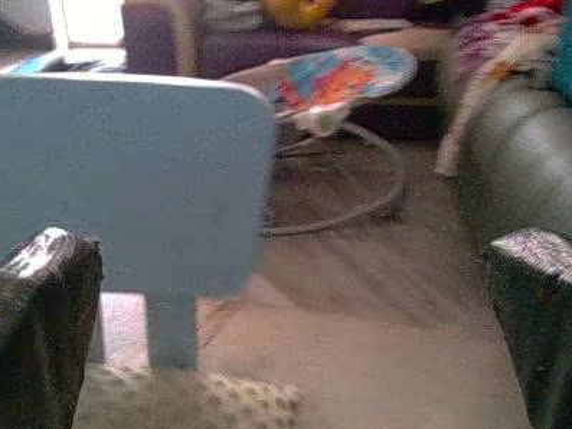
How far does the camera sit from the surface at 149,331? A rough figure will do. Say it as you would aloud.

Fifty-four centimetres

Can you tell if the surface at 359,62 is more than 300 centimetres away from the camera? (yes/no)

No

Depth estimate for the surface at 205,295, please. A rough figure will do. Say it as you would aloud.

Fifty-two centimetres

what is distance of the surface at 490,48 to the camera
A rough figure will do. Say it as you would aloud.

One hundred twenty-five centimetres

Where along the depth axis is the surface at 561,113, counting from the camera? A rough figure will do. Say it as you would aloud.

Ninety-six centimetres

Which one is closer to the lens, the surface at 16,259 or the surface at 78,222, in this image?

The surface at 16,259

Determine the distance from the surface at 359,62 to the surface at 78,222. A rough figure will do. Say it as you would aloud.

One hundred twenty centimetres

